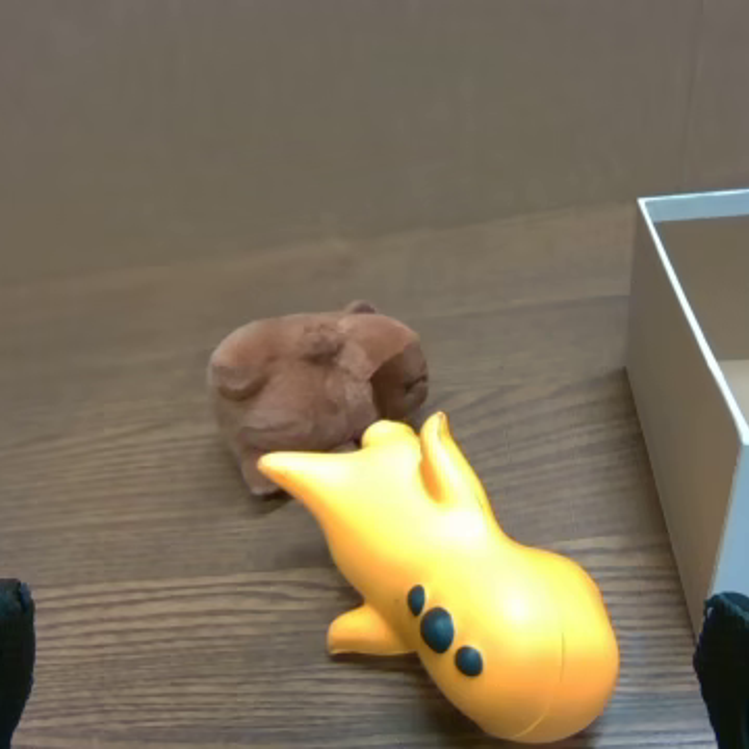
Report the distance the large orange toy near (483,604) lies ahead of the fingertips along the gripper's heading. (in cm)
8.3 cm.
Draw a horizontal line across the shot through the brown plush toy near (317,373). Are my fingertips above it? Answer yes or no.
No.
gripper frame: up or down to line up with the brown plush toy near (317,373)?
Down.
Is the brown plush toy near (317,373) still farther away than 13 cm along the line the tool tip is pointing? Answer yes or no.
Yes.
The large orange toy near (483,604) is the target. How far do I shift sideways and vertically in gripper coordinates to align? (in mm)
Right by 34 mm / down by 79 mm.
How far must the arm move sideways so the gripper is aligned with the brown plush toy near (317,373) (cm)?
Left by 2.6 cm.
